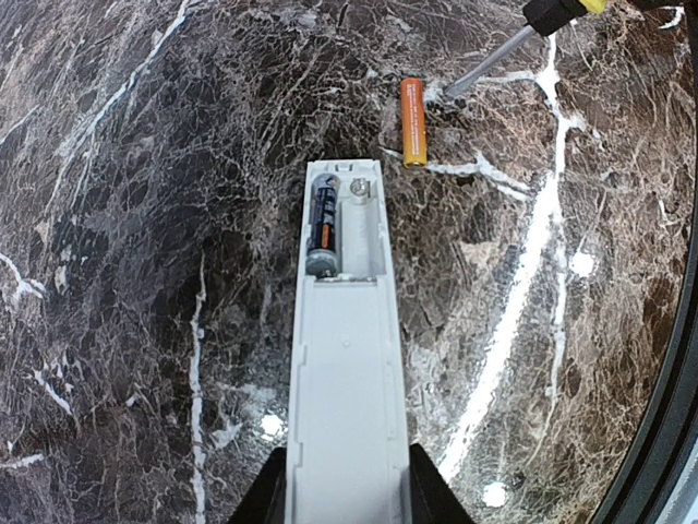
Please tell me the depth of point (233, 186) as seen from the camera.
[1] 17 cm
[2] 9 cm
[3] 5 cm
[1]
Please tell me the depth of point (190, 48) as seen from the camera.
[1] 4 cm
[2] 8 cm
[3] 18 cm
[4] 39 cm
[3]
Please tell me the depth of point (557, 95) as seen from the camera.
[1] 28 cm
[2] 16 cm
[2]
Please tell me the depth of point (471, 317) as seen from the camera.
[1] 33 cm
[2] 16 cm
[3] 23 cm
[4] 49 cm
[2]
Please tell me the depth of point (350, 210) as seen from the camera.
[1] 7 cm
[2] 52 cm
[3] 13 cm
[4] 27 cm
[3]
Please tell me the depth of point (265, 304) as seen from the camera.
[1] 34 cm
[2] 8 cm
[3] 16 cm
[3]
